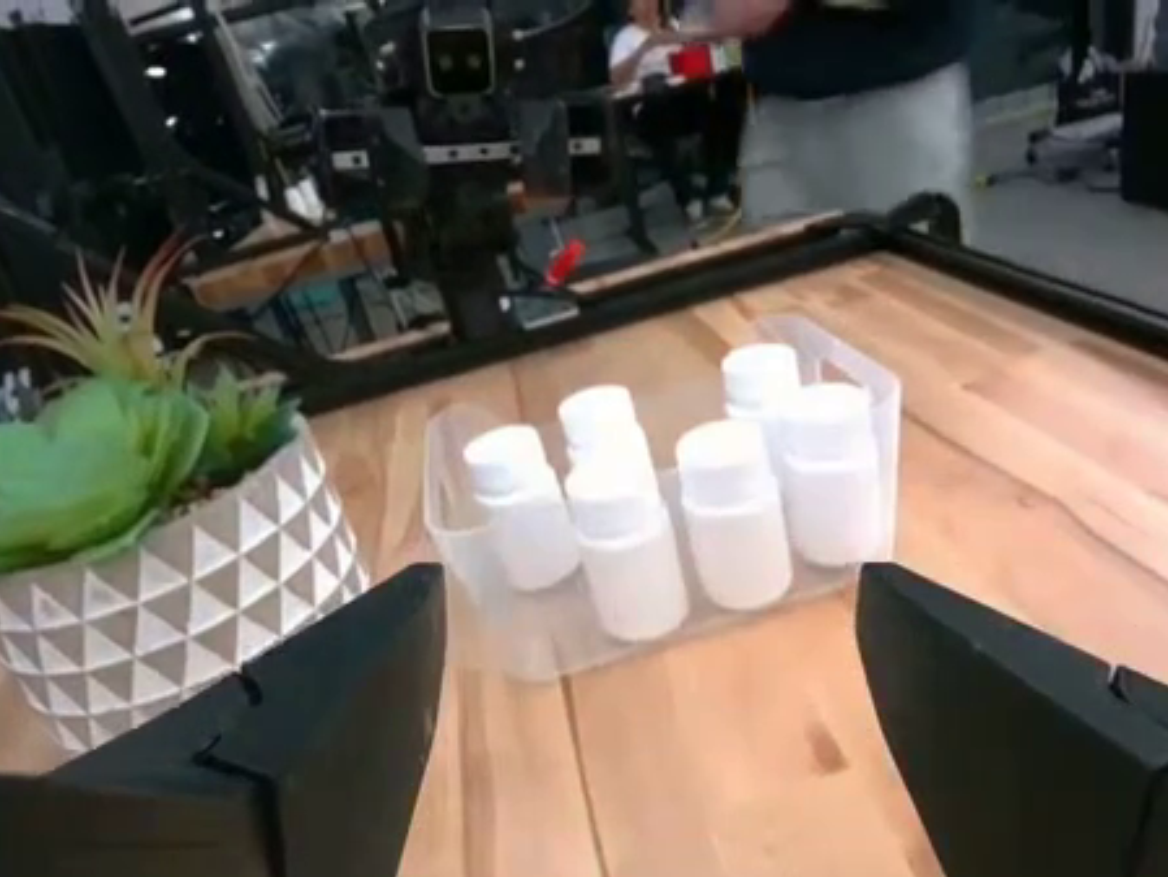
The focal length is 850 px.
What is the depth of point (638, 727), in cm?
31.9
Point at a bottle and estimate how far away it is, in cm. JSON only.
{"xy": [732, 490], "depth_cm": 30.4}
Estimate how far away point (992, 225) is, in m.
3.44
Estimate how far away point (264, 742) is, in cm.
6.4
